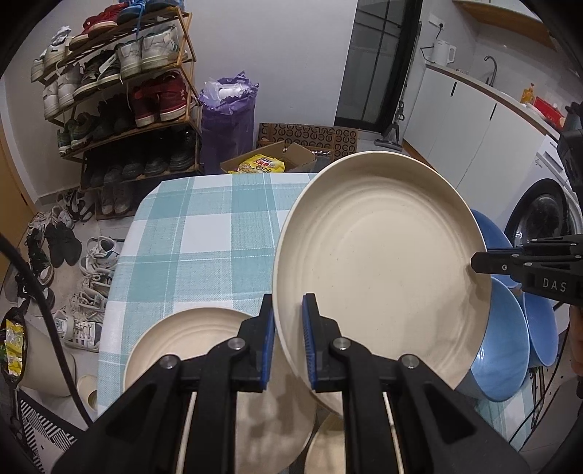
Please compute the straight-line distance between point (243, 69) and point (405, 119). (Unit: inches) I get 60 inches.
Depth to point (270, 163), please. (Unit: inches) 29 inches from the camera.
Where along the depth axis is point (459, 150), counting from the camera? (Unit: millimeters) Approximately 1115 millimeters.
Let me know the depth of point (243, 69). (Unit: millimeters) The depth is 711 millimeters.
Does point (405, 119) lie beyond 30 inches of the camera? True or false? True
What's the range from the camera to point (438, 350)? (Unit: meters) Approximately 0.13 meters.
